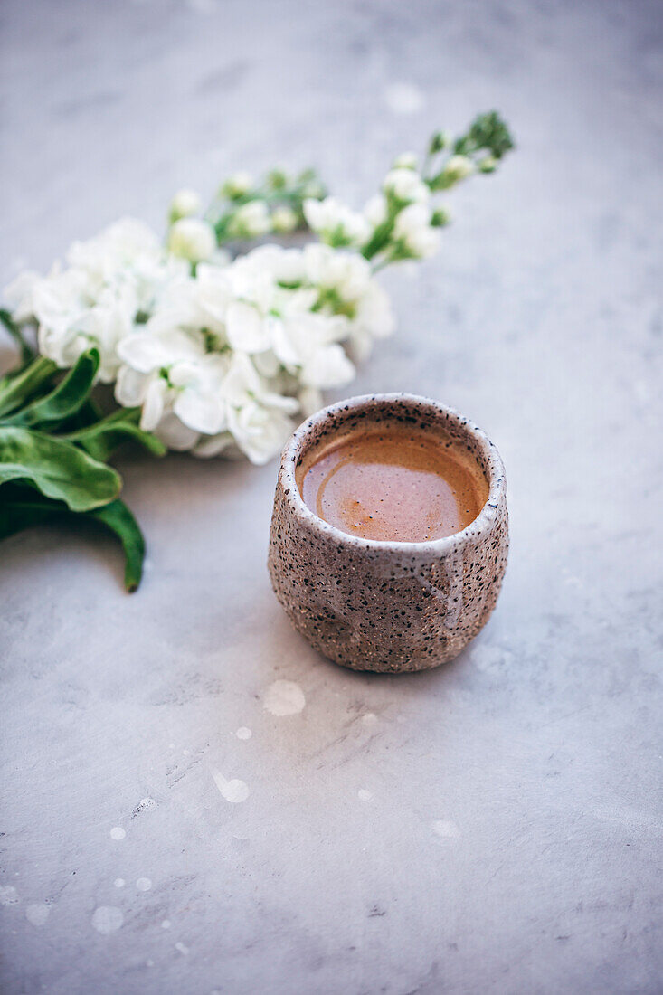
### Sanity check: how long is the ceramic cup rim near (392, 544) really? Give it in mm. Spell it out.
seventy-one millimetres

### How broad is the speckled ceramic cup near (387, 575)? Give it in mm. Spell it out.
seventy-three millimetres

